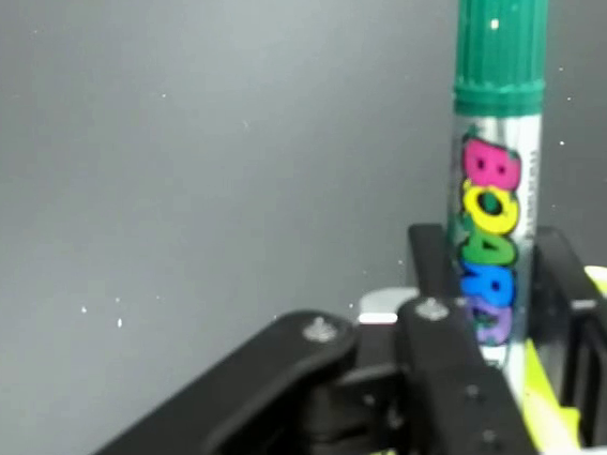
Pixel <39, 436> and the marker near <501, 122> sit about 0.187 meters from each other.
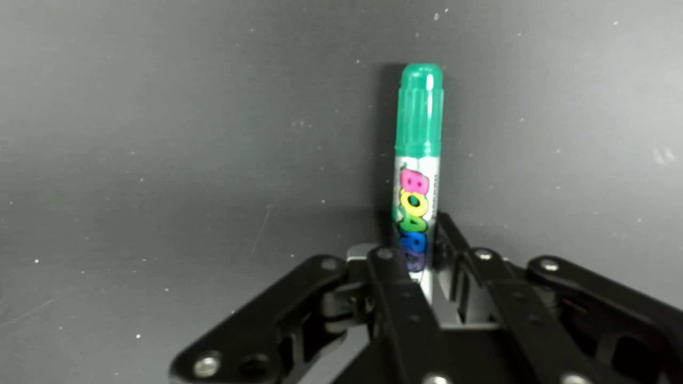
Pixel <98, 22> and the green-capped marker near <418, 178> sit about 0.135 meters from each other.
